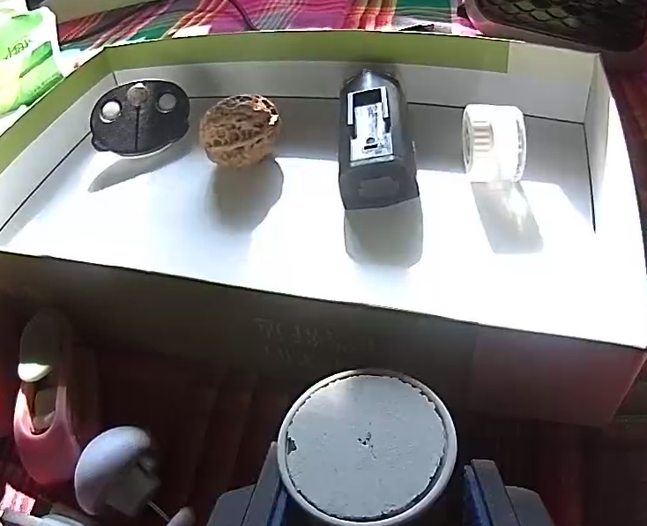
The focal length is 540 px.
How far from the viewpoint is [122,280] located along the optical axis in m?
0.13

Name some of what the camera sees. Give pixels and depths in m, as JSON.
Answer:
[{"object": "walnut", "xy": [241, 132], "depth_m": 0.196}, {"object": "battery pack", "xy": [377, 150], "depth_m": 0.176}, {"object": "key fob", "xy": [139, 119], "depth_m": 0.226}, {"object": "small reel", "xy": [494, 143], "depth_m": 0.170}, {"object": "box", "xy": [289, 326], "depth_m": 0.123}]

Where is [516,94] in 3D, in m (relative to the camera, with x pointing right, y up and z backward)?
(0.080, 0.072, -0.212)

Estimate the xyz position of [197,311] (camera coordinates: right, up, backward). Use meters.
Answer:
(-0.031, -0.011, -0.130)

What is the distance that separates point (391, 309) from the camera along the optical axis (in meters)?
0.11

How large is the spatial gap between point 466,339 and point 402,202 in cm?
8.4

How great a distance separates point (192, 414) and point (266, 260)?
0.06m

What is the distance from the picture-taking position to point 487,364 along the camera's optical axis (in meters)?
0.11

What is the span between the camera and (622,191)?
0.442ft

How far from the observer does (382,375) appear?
0.11 m

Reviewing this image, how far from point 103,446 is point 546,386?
10.3 centimetres

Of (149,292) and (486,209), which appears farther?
(486,209)

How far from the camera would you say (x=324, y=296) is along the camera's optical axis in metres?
0.11

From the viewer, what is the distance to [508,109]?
17.4cm

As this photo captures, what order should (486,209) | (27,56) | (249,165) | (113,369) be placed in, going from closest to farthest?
(113,369) < (486,209) < (249,165) < (27,56)

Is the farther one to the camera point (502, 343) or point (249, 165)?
point (249, 165)

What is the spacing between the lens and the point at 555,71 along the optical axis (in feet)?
0.65
